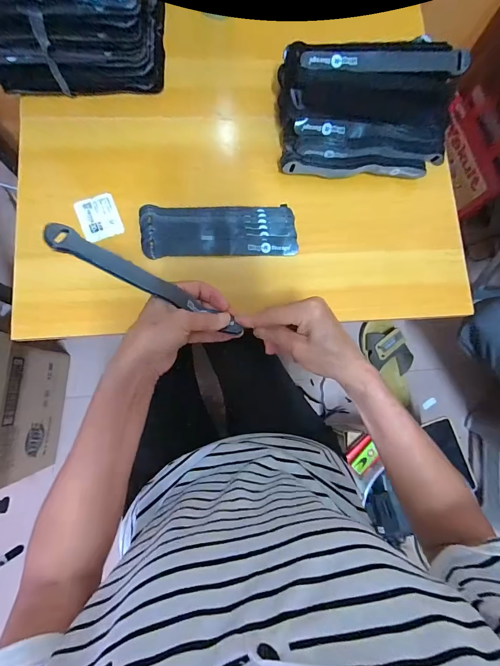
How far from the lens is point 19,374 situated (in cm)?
67.9

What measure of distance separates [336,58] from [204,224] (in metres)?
0.250

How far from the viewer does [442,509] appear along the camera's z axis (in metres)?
0.309

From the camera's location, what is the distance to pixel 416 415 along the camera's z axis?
0.948 m

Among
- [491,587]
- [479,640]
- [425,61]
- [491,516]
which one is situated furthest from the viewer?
[491,516]

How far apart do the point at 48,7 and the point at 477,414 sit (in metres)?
1.144

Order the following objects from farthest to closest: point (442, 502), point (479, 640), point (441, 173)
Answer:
point (441, 173)
point (442, 502)
point (479, 640)

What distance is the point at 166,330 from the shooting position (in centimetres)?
29.4

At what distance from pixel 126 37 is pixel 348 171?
0.312m

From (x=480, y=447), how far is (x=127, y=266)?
1.020 m

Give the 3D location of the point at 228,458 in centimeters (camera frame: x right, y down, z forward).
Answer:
(-2.7, 15.5, 40.8)

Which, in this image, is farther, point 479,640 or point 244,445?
point 244,445

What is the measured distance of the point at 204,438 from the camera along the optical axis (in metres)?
0.566

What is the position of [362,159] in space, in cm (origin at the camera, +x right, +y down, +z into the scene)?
(15.3, -23.5, 44.6)

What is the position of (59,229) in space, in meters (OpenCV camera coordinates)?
(-0.165, -0.090, 0.285)

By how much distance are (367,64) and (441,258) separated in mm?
258

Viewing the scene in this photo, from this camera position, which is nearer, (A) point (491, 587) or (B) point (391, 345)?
(A) point (491, 587)

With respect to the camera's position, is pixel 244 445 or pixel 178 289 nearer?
pixel 178 289

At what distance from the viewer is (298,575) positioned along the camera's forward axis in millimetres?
210

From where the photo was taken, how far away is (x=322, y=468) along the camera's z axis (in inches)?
16.31

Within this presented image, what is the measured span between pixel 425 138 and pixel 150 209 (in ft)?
1.215

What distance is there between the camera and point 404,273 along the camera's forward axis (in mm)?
452

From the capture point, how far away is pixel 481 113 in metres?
0.744
